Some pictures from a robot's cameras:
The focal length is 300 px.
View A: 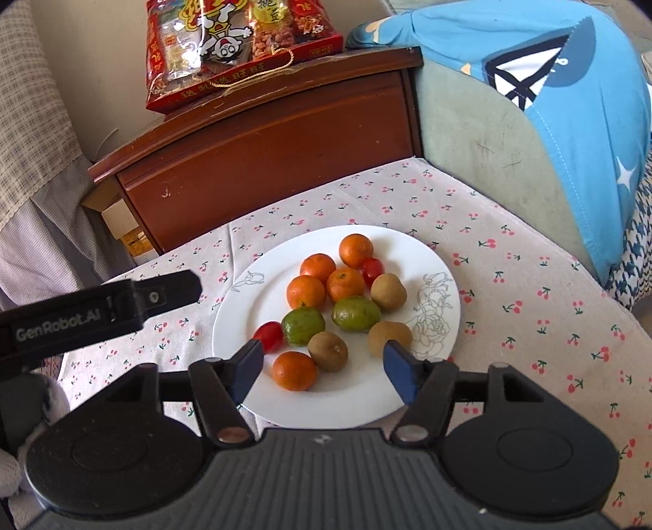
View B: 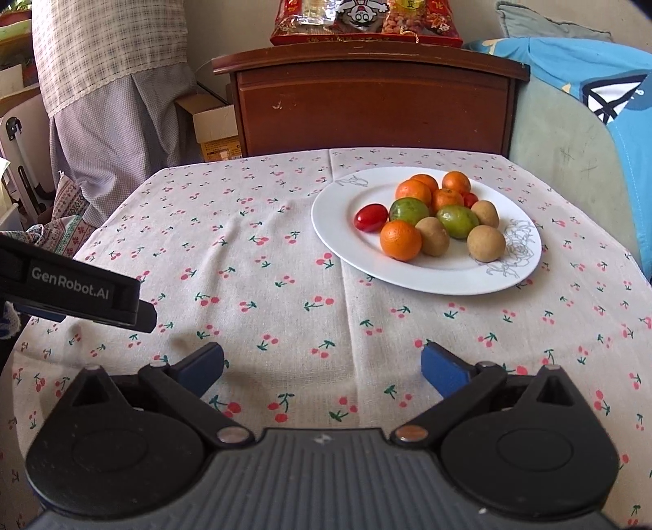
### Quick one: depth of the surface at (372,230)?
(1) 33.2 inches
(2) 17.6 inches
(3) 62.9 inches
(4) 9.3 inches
(4)

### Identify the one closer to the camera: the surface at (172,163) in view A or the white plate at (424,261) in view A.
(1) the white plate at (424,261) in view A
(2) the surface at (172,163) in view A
(1)

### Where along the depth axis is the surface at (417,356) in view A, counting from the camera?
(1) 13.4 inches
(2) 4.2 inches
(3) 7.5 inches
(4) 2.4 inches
(3)

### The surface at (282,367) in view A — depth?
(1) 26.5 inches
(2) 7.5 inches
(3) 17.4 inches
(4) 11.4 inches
(2)

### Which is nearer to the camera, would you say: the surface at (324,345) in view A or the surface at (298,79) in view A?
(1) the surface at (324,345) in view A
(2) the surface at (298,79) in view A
(1)

